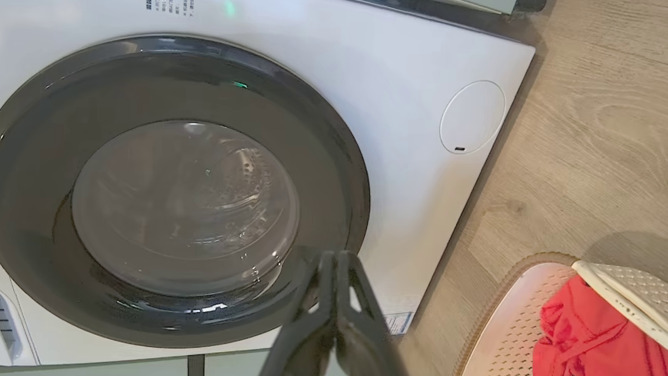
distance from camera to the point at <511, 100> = 23.1 in.
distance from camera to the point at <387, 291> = 29.0 in.
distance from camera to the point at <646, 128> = 17.1 in.
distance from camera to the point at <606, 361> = 15.0 in.
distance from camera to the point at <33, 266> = 19.3 in.
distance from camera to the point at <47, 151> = 17.1 in.
